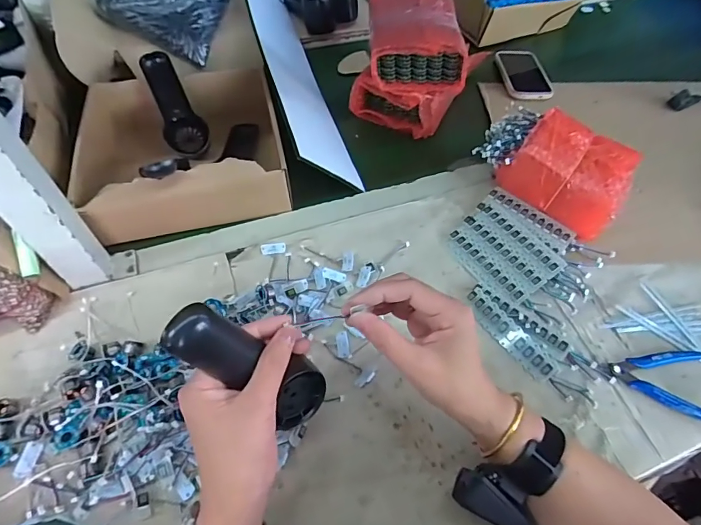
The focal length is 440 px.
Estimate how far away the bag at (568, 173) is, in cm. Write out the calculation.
Opposite edges: (525, 140), (622, 205)
True size ~ 15.8 cm
Size in pixels = sqrt((622 - 525)**2 + (205 - 140)**2) = 117 px
Depth = focal length * true size / size in pixels = 440 * 15.8 / 117 = 59.4 cm
